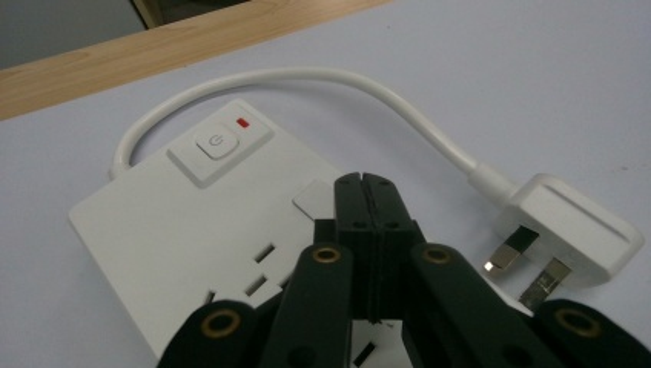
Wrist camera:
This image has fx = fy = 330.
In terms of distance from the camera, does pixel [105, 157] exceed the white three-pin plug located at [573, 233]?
yes
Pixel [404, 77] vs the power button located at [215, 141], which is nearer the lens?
power button located at [215, 141]
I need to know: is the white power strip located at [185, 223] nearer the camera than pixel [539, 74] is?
yes
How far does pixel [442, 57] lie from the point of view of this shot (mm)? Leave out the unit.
203
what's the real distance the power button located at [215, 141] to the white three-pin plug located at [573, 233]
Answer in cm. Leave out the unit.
13.2
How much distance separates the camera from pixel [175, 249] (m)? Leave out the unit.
0.116
